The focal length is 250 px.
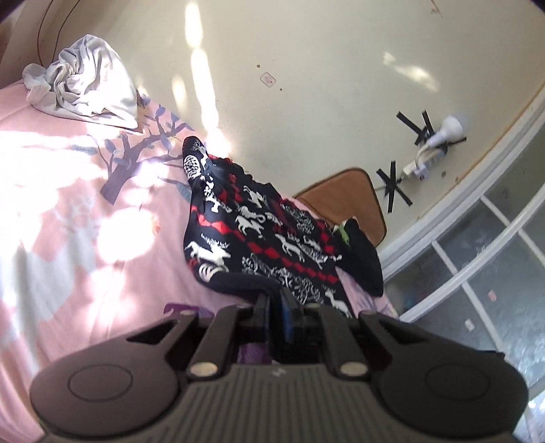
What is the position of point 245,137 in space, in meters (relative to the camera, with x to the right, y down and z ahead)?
(-0.084, -0.237, 0.590)

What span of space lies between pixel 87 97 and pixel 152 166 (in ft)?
0.582

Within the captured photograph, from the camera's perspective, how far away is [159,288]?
9.12 inches

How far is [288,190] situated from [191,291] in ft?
1.665

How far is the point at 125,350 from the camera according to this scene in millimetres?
61

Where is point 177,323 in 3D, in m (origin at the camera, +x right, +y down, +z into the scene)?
(-0.038, 0.033, 0.085)

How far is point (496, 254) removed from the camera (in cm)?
62.3

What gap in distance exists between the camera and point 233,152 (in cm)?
61.0

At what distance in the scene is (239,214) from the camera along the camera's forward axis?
419 mm

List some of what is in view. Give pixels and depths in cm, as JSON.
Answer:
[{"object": "pink sheet", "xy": [68, 204], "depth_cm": 19.5}, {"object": "folded black garment", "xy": [361, 259], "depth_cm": 63.1}, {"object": "brown cushion", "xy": [347, 198], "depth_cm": 74.7}, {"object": "crumpled white cloth", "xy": [85, 85], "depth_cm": 27.0}]

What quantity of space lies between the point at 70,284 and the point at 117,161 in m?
0.205

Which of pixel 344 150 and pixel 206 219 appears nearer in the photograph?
pixel 206 219

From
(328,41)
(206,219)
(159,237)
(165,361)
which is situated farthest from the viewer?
(328,41)

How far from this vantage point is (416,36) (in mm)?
444

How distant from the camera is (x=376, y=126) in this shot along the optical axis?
0.617 metres

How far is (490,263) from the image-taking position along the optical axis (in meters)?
0.631

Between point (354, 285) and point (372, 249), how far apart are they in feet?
0.514

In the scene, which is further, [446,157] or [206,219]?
[446,157]
